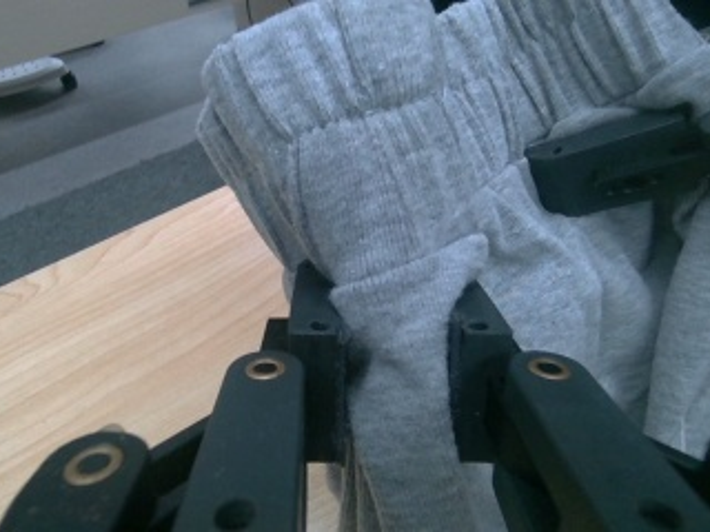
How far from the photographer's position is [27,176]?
4.335ft

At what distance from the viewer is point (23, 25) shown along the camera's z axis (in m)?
1.071

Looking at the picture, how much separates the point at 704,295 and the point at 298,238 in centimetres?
11.0

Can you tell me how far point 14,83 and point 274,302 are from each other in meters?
1.682

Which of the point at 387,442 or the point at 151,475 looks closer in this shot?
the point at 151,475

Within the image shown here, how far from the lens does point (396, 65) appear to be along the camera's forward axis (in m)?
0.088

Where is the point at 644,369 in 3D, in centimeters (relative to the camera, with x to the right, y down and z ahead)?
(8.1, 2.9, 13.8)

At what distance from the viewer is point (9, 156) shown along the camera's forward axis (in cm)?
138.1

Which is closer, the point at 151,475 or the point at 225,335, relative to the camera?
the point at 151,475

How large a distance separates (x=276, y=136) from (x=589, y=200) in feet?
0.282

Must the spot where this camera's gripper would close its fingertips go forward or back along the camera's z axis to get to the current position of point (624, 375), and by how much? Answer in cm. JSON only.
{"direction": "forward", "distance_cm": 2.4}

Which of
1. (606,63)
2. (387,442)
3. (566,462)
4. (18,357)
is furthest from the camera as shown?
(18,357)

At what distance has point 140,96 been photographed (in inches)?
62.72

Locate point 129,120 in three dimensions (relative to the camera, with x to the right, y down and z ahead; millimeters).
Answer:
(-721, -465, 1497)

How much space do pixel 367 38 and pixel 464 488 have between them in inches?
3.22

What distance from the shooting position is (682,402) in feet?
0.378

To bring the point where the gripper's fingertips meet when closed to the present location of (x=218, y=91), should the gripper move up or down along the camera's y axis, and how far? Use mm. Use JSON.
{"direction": "up", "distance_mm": 40}

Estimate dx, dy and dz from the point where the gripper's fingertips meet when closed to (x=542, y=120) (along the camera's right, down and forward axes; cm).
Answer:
(4.3, -4.3, 0.7)

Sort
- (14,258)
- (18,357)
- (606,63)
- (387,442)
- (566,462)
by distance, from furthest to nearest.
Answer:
(14,258) → (18,357) → (606,63) → (387,442) → (566,462)

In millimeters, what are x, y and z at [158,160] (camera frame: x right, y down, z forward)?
(-570, -306, 1364)

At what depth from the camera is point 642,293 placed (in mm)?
128

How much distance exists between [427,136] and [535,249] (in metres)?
0.037

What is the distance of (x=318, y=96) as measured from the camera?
85 millimetres

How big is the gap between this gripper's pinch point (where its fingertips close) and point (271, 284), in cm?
21.6

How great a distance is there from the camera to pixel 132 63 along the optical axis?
1740 mm

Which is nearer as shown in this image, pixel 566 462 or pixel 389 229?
pixel 566 462

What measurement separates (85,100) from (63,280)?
154.7cm
